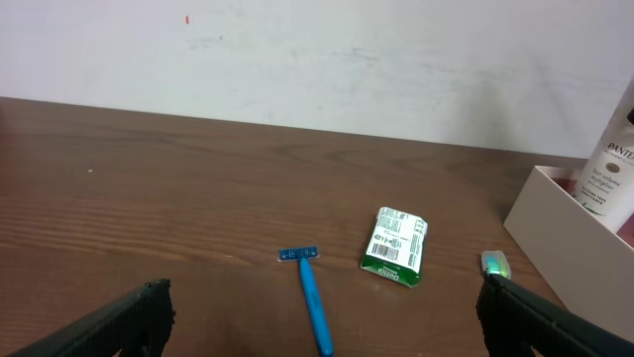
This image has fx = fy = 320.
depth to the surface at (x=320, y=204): 420mm
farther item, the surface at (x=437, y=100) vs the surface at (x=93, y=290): The surface at (x=437, y=100)
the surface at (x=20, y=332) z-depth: 239mm
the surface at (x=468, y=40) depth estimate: 540mm
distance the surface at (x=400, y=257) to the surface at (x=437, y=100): 386mm
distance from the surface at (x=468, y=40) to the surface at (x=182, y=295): 564mm
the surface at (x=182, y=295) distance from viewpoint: 281mm
